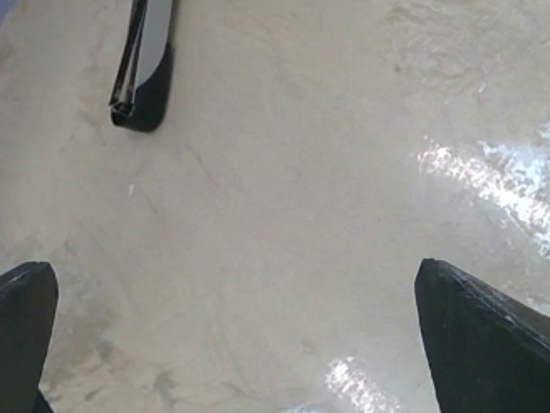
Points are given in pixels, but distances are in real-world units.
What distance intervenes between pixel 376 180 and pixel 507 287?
8.3cm

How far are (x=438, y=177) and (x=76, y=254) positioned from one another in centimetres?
25.4

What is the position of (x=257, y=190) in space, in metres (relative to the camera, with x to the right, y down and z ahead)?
(-0.010, -0.009, 0.373)

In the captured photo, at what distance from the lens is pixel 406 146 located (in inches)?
12.93

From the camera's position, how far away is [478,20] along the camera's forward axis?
0.326 metres

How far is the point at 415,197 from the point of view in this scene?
318 millimetres

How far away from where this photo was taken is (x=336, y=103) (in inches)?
14.17

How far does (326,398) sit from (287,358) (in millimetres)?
29

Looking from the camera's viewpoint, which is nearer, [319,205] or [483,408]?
[483,408]

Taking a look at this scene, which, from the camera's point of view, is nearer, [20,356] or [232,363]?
[20,356]

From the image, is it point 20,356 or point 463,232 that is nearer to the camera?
point 20,356

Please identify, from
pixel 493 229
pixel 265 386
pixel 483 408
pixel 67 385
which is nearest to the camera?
pixel 483 408

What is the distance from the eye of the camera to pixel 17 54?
1.871 ft

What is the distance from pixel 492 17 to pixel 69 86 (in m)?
0.325

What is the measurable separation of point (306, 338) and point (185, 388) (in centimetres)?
8.0

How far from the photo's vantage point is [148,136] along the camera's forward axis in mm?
438

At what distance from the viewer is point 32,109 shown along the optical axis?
0.529m

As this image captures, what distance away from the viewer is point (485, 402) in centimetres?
11.0

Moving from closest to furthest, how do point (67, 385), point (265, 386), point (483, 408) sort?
point (483, 408)
point (265, 386)
point (67, 385)

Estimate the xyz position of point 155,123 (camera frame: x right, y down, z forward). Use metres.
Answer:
(-0.080, -0.055, 0.433)

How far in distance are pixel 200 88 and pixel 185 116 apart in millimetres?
21

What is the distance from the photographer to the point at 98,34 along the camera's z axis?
0.508 meters

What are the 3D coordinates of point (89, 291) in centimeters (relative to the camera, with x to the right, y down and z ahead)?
(-12.1, 5.5, 42.6)
